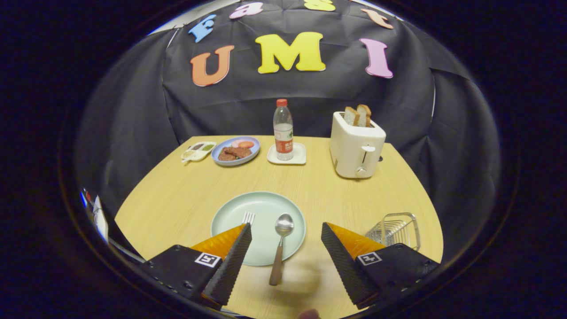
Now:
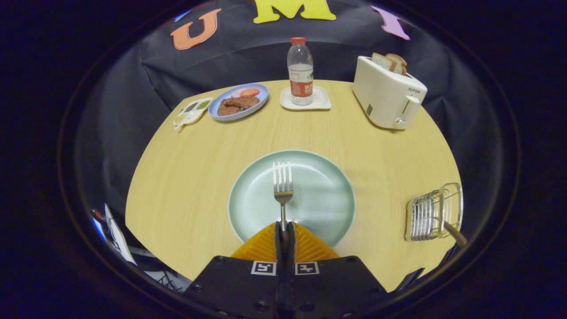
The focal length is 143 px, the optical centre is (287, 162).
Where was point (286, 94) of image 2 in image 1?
[272, 150]
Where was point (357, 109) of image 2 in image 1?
[329, 162]
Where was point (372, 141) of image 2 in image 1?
[335, 189]
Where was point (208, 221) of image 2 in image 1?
[194, 234]
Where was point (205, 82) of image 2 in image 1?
[212, 125]
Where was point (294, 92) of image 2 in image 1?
[278, 149]
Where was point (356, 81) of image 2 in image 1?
[332, 137]
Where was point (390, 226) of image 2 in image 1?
hidden
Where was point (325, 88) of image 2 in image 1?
[305, 144]
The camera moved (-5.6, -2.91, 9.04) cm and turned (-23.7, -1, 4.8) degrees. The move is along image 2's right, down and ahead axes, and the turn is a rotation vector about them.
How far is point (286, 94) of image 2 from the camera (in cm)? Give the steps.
In image 1: (272, 150)
Lens distortion: too large to triangulate
Estimated depth: about 40.4 cm
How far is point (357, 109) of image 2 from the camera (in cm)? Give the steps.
In image 1: (329, 162)
Lens distortion: too large to triangulate
Estimated depth: about 35.5 cm
